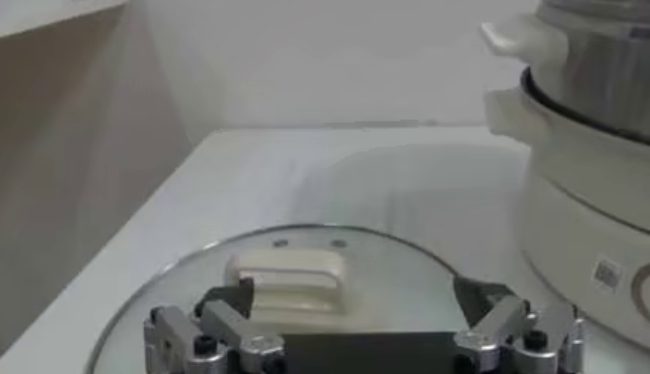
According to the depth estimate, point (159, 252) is 0.476 m from the camera.
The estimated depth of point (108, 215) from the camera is 0.863 m.
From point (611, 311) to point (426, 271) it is 0.136 m.
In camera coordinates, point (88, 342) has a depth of 0.375 m.
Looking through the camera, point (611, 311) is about 0.330 m away.
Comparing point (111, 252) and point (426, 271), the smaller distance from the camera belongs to point (426, 271).
